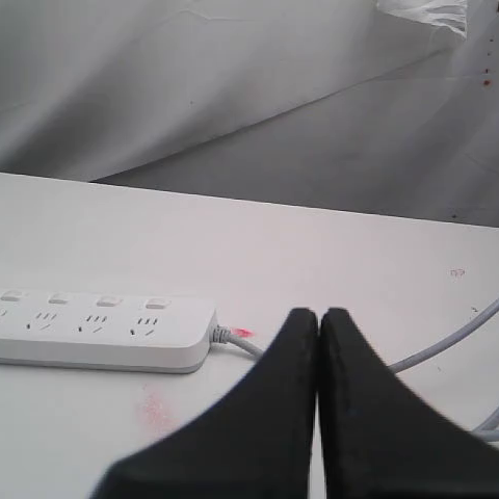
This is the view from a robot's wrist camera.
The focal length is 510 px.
- Would moving the gripper 6 inches in its pointing direction leave it still before the power strip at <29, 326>?
A: No
B: Yes
- B
- What's the forward offset of the switch at <159, 304> from the fingertips along the tool axis?
A: 2.5 inches
B: 11.4 inches
C: 6.9 inches
D: 4.1 inches
- B
- From the jaws, how far left or right is the switch at <159, 304>?
A: left 5.1 inches
B: right 5.1 inches
- A
- Sideways distance, fingertips to the power strip?
A: left 8.6 inches
B: right 8.6 inches
- A
